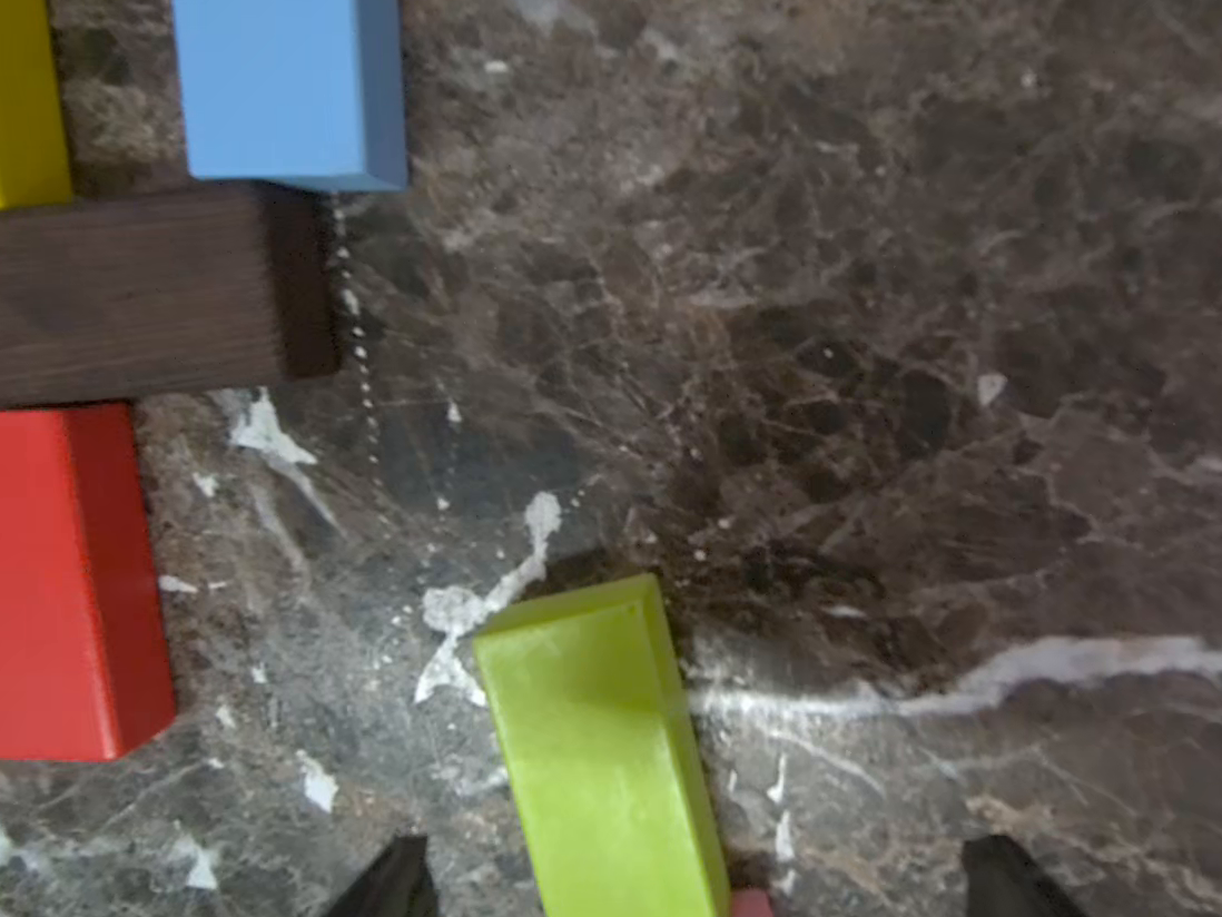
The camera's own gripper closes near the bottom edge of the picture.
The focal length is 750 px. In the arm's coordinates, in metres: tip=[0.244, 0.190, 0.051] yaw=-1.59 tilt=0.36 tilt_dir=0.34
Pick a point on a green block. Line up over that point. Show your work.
Green block: at (600, 769)
Spot straight below the gripper: (731, 722)
Offset right in the picture ≈ -0.020 m
Offset up in the picture ≈ -0.001 m
Picture right, in the arm's axes = (cos(yaw), sin(yaw)) = (cos(-1.59), sin(-1.59)) = (-0.019, -1.000)
Picture up, in the arm's axes = (-sin(yaw), cos(yaw)) = (1.000, -0.019)
Move = offset right × picture right + offset up × picture up = -0.020 × (-0.019, -1.000) + (-0.001) × (1.000, -0.019) = (-0.001, 0.020) m
Target = tip + move = (0.244, 0.190) + (-0.001, 0.020) = (0.243, 0.210) m
Length of the move = √((-0.001)² + 0.020²) = 0.02002 m
Lined up before the move (within 0.02 m)? 0.02002 ≥ 0.02, so no
